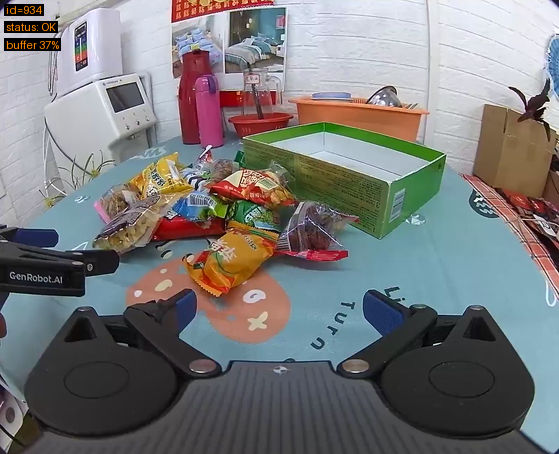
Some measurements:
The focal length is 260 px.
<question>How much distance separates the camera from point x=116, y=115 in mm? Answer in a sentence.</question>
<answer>From where the picture was taken, point x=116, y=115 is about 644 mm away.</answer>
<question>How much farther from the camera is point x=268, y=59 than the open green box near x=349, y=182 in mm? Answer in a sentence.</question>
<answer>Subtracting the depth of the open green box near x=349, y=182 from that of point x=268, y=59 gives 380 mm.</answer>
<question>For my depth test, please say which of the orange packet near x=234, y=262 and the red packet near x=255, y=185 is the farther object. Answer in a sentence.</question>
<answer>In terms of distance to the camera, between the orange packet near x=234, y=262 and the red packet near x=255, y=185 the larger belongs to the red packet.</answer>
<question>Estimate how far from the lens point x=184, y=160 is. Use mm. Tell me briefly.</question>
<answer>The camera depth at point x=184, y=160 is 570 mm.</answer>
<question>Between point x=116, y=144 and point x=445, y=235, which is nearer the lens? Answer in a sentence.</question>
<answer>Point x=445, y=235 and point x=116, y=144 differ in depth, and the closer of them is point x=445, y=235.</answer>
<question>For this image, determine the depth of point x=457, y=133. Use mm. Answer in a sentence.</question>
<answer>In this image, the depth of point x=457, y=133 is roughly 666 mm.</answer>
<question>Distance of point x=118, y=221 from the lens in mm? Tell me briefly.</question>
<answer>Point x=118, y=221 appears at a camera distance of 240 mm.</answer>
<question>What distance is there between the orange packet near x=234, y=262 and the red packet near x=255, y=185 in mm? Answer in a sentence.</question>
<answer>The orange packet near x=234, y=262 and the red packet near x=255, y=185 sit about 95 mm from each other.</answer>
